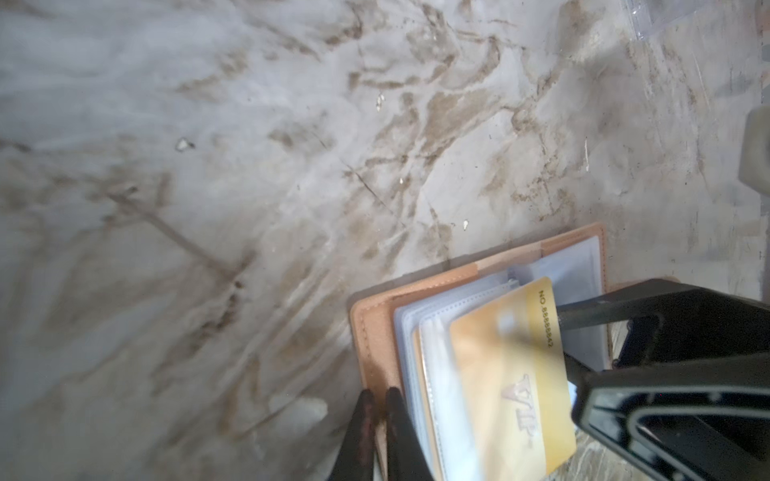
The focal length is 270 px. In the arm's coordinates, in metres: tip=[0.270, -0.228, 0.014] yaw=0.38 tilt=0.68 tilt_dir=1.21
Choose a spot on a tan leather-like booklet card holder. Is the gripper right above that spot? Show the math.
Tan leather-like booklet card holder: at (375, 333)
Where the gripper would land: (369, 401)
Offset right in the image ≈ 0.001 m
Offset up in the image ≈ 0.023 m
Image right, in the arm's axes = (cos(yaw), sin(yaw)) = (cos(0.38), sin(0.38)) = (0.929, 0.371)
Image up, in the arm's axes = (-sin(yaw), cos(yaw)) = (-0.371, 0.929)
Move = offset right × image right + offset up × image up = 0.001 × (0.929, 0.371) + 0.023 × (-0.371, 0.929) = (-0.008, 0.022) m
Target = tip + move = (0.270, -0.228) + (-0.008, 0.022) = (0.262, -0.206) m
Distance to move = √((-0.008)² + 0.022²) = 0.023 m
Lined up (within 0.02 m)? 0.023 ≥ 0.02, so no
